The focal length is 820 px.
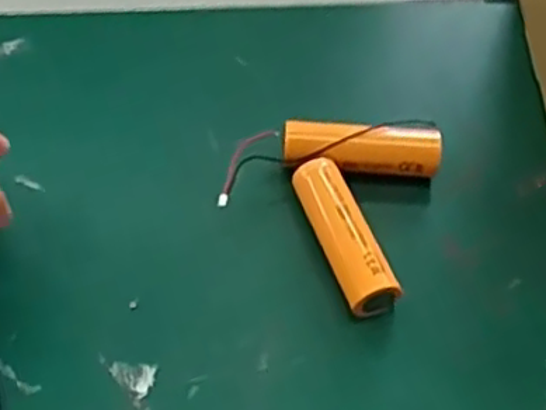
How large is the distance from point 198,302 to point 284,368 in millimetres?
46

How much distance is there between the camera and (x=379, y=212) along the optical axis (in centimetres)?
37.6

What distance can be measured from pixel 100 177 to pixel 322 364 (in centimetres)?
14.2

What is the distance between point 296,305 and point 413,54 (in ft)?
0.543

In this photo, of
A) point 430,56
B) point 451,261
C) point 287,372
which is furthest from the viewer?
point 430,56

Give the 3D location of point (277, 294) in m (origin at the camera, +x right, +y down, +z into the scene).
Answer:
(0.002, 0.037, 0.347)

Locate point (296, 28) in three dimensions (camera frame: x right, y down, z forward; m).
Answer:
(0.013, -0.095, 0.445)

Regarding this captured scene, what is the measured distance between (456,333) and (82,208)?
6.97 inches

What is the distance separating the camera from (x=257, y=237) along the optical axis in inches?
14.15

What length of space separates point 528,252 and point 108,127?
207 millimetres

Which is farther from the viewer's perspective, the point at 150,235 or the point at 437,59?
the point at 437,59

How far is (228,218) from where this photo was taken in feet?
1.191

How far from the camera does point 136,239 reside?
36.6 cm

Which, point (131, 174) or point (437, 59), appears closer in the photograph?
point (131, 174)

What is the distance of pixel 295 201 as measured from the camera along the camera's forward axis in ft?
1.208

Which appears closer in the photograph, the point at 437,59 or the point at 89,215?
the point at 89,215

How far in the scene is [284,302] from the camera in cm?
34.5

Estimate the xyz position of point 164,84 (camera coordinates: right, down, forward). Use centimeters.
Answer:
(-5.6, -6.2, 42.5)

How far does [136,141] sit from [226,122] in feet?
0.150

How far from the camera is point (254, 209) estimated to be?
36.5 centimetres

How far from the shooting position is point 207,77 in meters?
0.425

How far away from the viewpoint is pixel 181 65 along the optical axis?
16.97 inches

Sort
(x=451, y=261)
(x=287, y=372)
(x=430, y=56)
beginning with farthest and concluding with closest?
(x=430, y=56) > (x=451, y=261) > (x=287, y=372)
